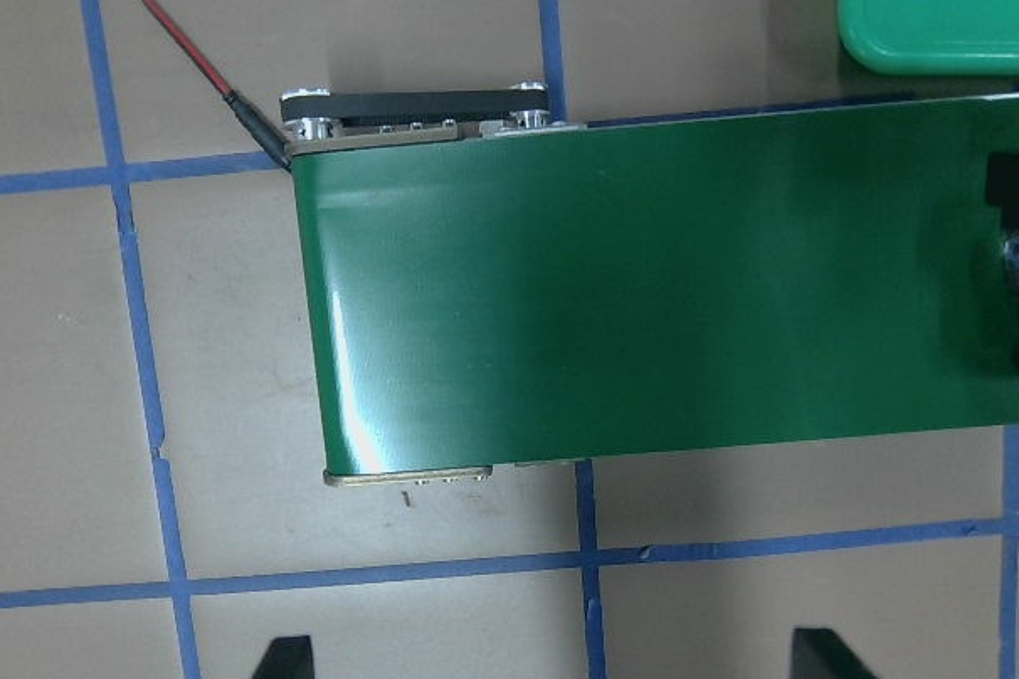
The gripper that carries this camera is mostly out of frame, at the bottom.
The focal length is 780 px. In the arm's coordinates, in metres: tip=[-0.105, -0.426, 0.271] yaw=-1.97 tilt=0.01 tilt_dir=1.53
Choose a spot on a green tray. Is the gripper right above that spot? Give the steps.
Green tray: pixel (912, 17)
Going straight down, the gripper lands at: (520, 440)
Offset right in the picture ≈ 0.206 m
Offset up in the picture ≈ 0.204 m
Picture right, in the arm's axes = (cos(yaw), sin(yaw)) = (cos(-1.97), sin(-1.97)) = (-0.389, -0.921)
Picture up, in the arm's axes = (-sin(yaw), cos(yaw)) = (0.921, -0.389)
Move = offset right × picture right + offset up × picture up = 0.206 × (-0.389, -0.921) + 0.204 × (0.921, -0.389) = (0.108, -0.269) m
New position = tip + move = (-0.105, -0.426) + (0.108, -0.269) = (0.003, -0.695) m
Length of the move = √(0.108² + (-0.269)²) = 0.290 m
Lined up (within 0.02 m)? 0.290 ≥ 0.02, so no
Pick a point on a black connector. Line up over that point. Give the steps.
Black connector: pixel (263, 130)
Going straight down, the gripper lands at: (520, 440)
Offset right in the picture ≈ -0.132 m
Offset up in the picture ≈ 0.155 m
Picture right, in the arm's axes = (cos(yaw), sin(yaw)) = (cos(-1.97), sin(-1.97)) = (-0.389, -0.921)
Picture up, in the arm's axes = (-sin(yaw), cos(yaw)) = (0.921, -0.389)
Move = offset right × picture right + offset up × picture up = -0.132 × (-0.389, -0.921) + 0.155 × (0.921, -0.389) = (0.194, 0.061) m
New position = tip + move = (-0.105, -0.426) + (0.194, 0.061) = (0.089, -0.365) m
Length of the move = √(0.194² + 0.061²) = 0.203 m
Lined up before the move (within 0.02 m)? 0.203 ≥ 0.02, so no
